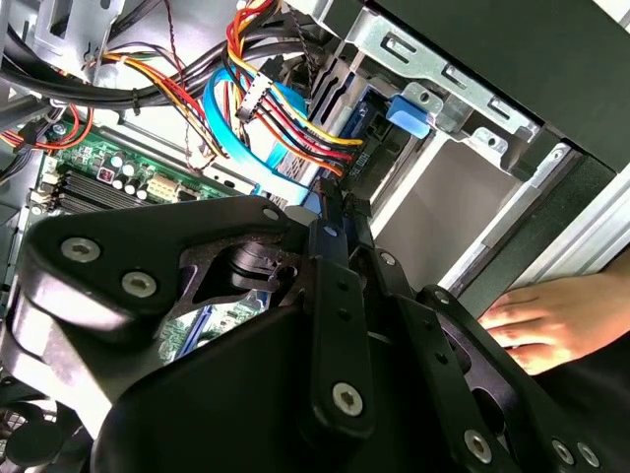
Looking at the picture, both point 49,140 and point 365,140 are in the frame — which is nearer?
point 365,140

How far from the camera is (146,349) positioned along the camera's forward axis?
7.0 cm

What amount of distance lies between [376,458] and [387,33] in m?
0.123

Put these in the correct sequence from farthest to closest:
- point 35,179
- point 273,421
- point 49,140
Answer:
point 35,179, point 49,140, point 273,421

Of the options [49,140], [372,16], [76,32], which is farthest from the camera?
[49,140]

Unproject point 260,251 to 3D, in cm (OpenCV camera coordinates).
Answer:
(-1.5, 0.5, 10.8)

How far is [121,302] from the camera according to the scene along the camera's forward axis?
6.4 centimetres

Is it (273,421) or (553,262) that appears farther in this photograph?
(553,262)

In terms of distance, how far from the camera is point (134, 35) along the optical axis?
0.264 m

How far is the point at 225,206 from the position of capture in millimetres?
104

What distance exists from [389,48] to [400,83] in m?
0.021

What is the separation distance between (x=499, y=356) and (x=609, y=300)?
1.284 feet

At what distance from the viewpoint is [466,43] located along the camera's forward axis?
12.9 cm

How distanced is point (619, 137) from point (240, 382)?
0.551 feet

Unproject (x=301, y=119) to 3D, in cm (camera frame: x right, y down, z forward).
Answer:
(-0.5, -4.5, 15.3)

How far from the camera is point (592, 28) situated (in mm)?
129

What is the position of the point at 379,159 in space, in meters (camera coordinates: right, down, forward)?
(0.028, -0.032, 0.168)

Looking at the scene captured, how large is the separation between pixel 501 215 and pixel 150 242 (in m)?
0.149

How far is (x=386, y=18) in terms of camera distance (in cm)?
12.6

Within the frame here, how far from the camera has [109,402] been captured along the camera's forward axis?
6.0 cm

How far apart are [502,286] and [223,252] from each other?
0.137 metres

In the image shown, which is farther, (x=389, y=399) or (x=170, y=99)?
(x=170, y=99)

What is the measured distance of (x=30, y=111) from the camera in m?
0.234
